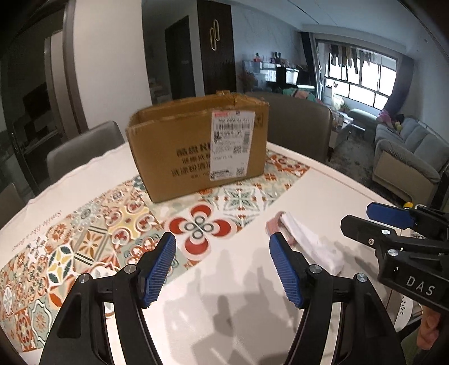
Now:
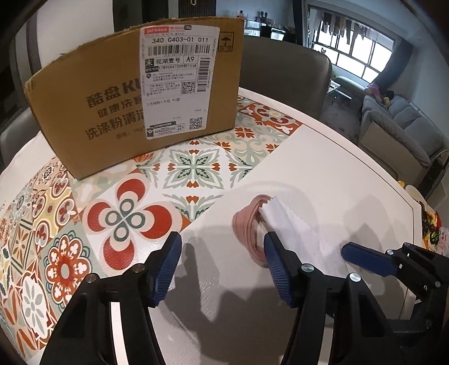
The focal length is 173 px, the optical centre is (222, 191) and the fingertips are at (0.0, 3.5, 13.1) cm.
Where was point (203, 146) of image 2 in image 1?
[245, 186]
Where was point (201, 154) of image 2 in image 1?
[244, 191]
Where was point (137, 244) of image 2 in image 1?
[210, 240]
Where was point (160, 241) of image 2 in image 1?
[224, 238]
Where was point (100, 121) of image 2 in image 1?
[182, 165]
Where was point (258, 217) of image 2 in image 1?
[280, 224]
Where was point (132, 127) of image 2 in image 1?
[202, 172]
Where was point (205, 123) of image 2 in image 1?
[246, 171]
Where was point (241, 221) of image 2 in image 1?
[271, 225]
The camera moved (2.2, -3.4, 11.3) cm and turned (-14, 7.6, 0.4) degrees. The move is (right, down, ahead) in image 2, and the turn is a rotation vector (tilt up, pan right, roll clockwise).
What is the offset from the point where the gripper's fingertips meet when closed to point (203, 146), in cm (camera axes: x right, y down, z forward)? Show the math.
In image 1: (245, 186)
Lens distortion: small
Corrected for the turn = (245, 186) rotated by (14, -7.6, -0.4) degrees = (222, 143)
Shift in x = 222 − 203 = 19 px
Pixels from centre = 222 − 222 = 0 px
Depth = (focal length × move right − pixels from centre × move ahead) / shift = (173 × 2.2 − 0 × 11.3) / 19 = (380.6 − 0) / 19 = 380.6 / 19 = 20.0 cm
Right of the camera ≈ -2.2 cm
Down from the camera ≈ -5.4 cm
Offset = (right, down, depth) − fingertips = (-2.2, -5.4, 20.0) − (0.0, 3.5, 13.1) = (-2.2, -8.9, 6.9) cm
Between the fingers? no
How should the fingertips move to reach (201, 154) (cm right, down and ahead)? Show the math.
In image 1: (244, 191)
Lens distortion: small
Corrected for the turn = (244, 191) rotated by (14, -7.6, -0.4) degrees = (221, 148)
Shift in x = 221 − 201 = 20 px
Pixels from centre = 221 − 222 = -1 px
Depth = (focal length × move right − pixels from centre × move ahead) / shift = (173 × 2.2 − (-1) × 11.3) / 20 = (380.6 − (-11.3)) / 20 = 391.9 / 20 = 19.6 cm
Right of the camera ≈ -2.5 cm
Down from the camera ≈ -4.3 cm
Offset = (right, down, depth) − fingertips = (-2.5, -4.3, 19.6) − (0.0, 3.5, 13.1) = (-2.5, -7.8, 6.5) cm
Between the fingers? no
